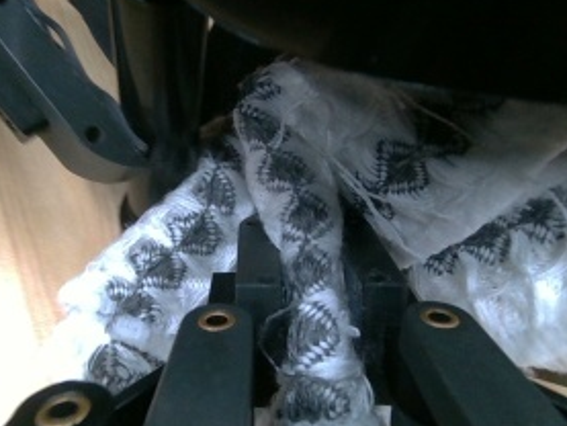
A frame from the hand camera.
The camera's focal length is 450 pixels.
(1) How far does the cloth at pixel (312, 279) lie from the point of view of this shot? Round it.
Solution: About 8 cm from the camera.
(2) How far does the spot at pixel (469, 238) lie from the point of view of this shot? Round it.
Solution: About 9 cm from the camera.
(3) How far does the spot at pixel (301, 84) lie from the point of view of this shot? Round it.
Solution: About 9 cm from the camera.
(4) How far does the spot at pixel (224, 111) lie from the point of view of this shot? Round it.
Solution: About 10 cm from the camera.
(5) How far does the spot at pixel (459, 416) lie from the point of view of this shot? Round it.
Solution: About 5 cm from the camera.
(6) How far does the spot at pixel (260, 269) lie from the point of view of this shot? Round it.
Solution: About 8 cm from the camera.
